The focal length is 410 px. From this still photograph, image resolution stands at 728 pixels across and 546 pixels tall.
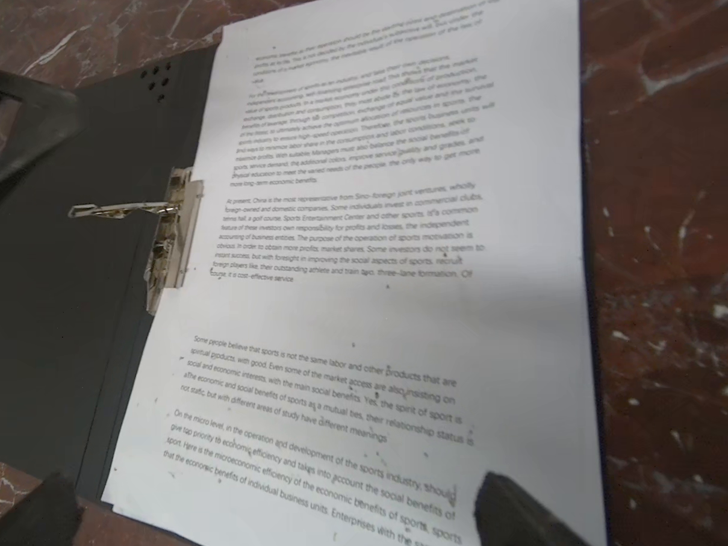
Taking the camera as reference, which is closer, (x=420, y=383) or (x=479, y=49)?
(x=420, y=383)

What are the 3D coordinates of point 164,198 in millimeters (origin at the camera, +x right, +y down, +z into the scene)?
(-141, -49, 262)

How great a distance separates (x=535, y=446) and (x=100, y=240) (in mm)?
287

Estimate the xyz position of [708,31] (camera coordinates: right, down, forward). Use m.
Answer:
(0.135, -0.093, 0.199)

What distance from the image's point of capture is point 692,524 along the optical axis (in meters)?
0.155

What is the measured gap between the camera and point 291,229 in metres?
0.223

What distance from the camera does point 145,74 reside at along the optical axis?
1.032 ft

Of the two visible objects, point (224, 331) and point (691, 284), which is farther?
point (224, 331)

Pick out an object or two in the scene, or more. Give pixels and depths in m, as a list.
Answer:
- metal clip (171, 234): 0.249 m

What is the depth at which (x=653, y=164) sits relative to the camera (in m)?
0.189

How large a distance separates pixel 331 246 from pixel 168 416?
0.125m

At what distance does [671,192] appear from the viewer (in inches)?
7.26

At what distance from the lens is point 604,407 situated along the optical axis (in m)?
0.169

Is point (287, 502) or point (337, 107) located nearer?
point (287, 502)

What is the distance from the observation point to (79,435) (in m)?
0.225

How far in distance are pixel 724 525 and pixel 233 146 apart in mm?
263

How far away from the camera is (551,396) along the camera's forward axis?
170 mm

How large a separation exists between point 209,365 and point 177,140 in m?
0.162
